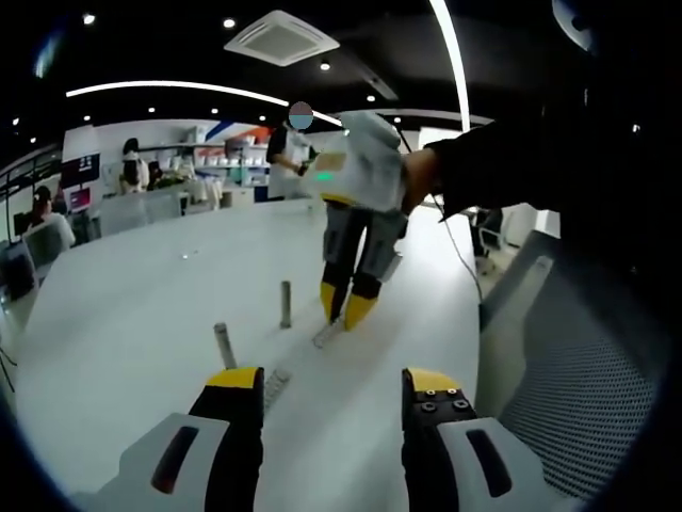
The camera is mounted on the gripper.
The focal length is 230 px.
Prompt: Which is farther from the spot the photo was taken from, the spot at (426, 134) or the spot at (257, 378)?
Response: The more distant is the spot at (426, 134).

Prompt: Which lies at a shorter distance from the camera: the spot at (368, 84) or the spot at (388, 269)?
Response: The spot at (388, 269) is closest.

Prompt: How far apart are the spot at (426, 134) and the spot at (423, 303) in real space, point to point?
Response: 4.869 meters

